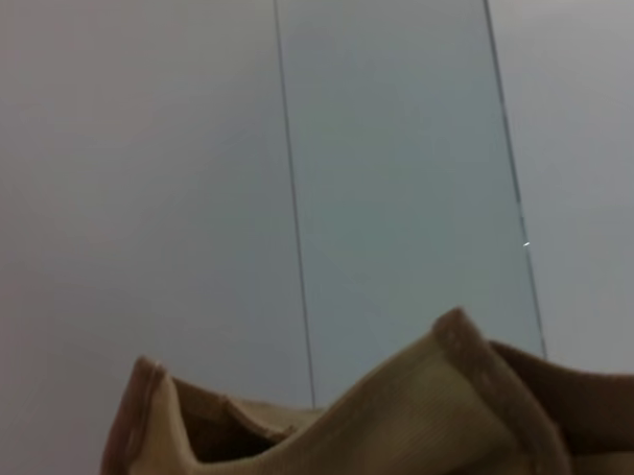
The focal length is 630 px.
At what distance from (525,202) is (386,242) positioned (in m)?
0.313

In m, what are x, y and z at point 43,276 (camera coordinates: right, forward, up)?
(-0.212, 0.497, -0.030)

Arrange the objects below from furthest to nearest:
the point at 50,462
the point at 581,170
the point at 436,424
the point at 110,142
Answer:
the point at 581,170, the point at 110,142, the point at 50,462, the point at 436,424

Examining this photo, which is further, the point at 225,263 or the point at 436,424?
the point at 225,263

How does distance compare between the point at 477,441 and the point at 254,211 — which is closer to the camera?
the point at 477,441

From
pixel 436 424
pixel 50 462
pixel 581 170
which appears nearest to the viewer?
pixel 436 424

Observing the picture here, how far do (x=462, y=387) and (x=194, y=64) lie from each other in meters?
0.546

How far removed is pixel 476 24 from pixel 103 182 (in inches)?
28.75

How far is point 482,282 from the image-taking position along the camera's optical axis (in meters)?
0.889

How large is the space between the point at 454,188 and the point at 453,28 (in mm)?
274

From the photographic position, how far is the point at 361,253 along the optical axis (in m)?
0.753

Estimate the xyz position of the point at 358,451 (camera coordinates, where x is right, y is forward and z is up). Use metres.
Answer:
(0.012, 0.186, -0.062)

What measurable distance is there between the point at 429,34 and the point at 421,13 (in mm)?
35

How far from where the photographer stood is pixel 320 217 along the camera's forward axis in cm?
72.3

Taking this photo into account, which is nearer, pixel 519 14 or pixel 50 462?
pixel 50 462

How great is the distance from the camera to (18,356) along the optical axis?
0.470 metres

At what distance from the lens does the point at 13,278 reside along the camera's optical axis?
1.580ft

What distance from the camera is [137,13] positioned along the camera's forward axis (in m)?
0.621

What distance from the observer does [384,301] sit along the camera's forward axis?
75.6 cm

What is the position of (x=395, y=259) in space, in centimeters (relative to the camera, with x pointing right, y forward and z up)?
(9.7, 79.0, -2.7)

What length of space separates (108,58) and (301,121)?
0.236 metres

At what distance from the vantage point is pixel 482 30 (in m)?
1.051

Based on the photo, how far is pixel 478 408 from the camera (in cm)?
18.0
